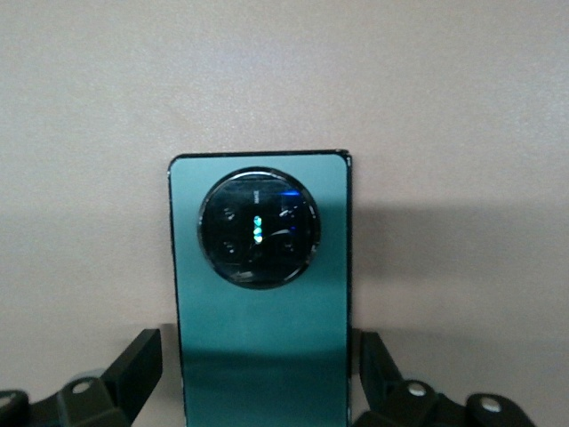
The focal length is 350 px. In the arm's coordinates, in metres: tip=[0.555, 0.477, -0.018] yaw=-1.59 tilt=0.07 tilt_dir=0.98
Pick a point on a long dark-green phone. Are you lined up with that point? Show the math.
Long dark-green phone: at (260, 302)
Going straight down, the gripper lands at: (264, 340)
Gap right in the picture ≈ 0.003 m
Gap up in the picture ≈ 0.026 m
Picture right, in the arm's axes = (cos(yaw), sin(yaw)) = (cos(-1.59), sin(-1.59)) = (-0.019, -1.000)
Picture up, in the arm's axes = (-sin(yaw), cos(yaw)) = (1.000, -0.019)
Move = gap right * picture right + gap up * picture up = 0.003 * (-0.019, -1.000) + 0.026 * (1.000, -0.019) = (0.026, -0.003) m
Target = tip + move = (0.555, 0.477) + (0.026, -0.003) = (0.581, 0.474) m
Distance to move = sqrt(0.026^2 + (-0.003)^2) = 0.026 m
Lined up (within 0.02 m)? 0.026 >= 0.02, so no
